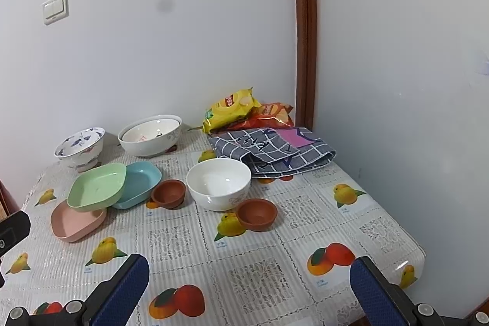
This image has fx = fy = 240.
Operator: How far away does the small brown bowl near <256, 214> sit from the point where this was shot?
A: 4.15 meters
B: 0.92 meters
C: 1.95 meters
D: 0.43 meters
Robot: D
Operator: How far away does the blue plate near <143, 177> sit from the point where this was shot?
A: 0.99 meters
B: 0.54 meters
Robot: B
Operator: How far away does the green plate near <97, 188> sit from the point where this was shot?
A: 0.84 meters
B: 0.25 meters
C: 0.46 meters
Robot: C
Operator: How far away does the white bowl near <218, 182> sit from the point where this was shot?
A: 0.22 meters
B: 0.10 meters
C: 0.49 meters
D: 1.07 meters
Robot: C
